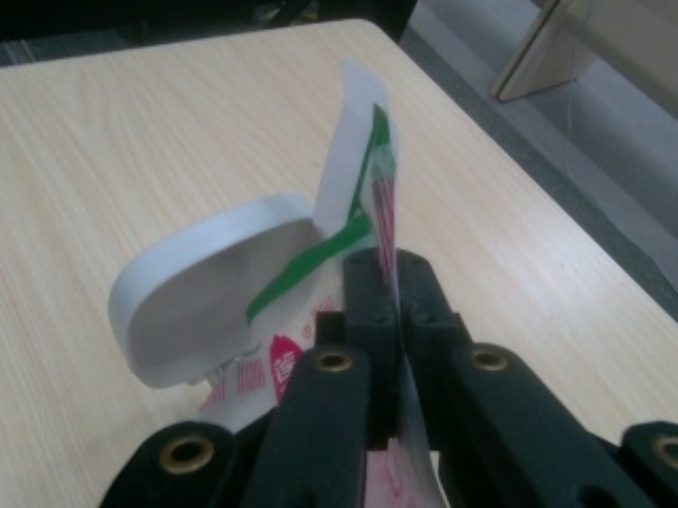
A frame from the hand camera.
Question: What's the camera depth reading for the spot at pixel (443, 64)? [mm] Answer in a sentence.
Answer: It's 1741 millimetres away.

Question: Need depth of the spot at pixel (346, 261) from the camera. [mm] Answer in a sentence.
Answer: The spot at pixel (346, 261) sits about 110 millimetres away.

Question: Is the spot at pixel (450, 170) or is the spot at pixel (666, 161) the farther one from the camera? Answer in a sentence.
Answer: The spot at pixel (666, 161) lies farther out.

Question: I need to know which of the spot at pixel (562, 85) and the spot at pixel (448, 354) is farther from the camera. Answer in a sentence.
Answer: The spot at pixel (562, 85) is deeper.

